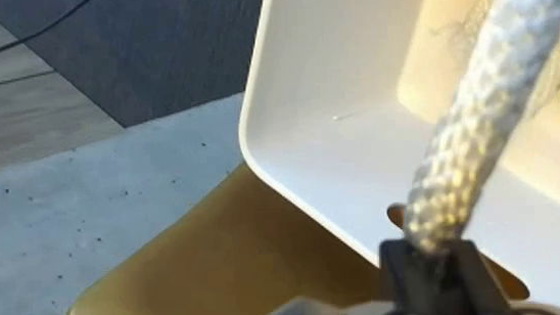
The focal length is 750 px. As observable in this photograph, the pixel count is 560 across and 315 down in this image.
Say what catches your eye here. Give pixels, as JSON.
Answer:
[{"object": "rope", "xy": [509, 39]}]

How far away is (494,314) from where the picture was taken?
0.132 meters

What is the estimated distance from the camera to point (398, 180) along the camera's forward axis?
489mm

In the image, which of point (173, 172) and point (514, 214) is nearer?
point (514, 214)

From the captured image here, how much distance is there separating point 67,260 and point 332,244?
29.6 cm

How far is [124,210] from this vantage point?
0.777 m

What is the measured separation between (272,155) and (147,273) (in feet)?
0.375

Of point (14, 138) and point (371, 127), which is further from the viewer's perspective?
point (14, 138)

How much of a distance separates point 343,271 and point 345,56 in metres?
0.145

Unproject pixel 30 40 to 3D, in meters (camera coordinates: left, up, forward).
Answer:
(0.689, 0.320, 2.126)

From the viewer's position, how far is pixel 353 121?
0.539 meters

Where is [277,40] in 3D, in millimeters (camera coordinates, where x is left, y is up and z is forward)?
(1, 69, 451)

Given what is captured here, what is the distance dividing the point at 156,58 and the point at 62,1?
35.1 cm

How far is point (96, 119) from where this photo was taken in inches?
76.98

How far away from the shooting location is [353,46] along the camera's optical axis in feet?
1.670

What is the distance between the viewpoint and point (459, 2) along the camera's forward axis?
0.525 metres

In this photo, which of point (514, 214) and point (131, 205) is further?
point (131, 205)

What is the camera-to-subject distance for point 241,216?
0.542m
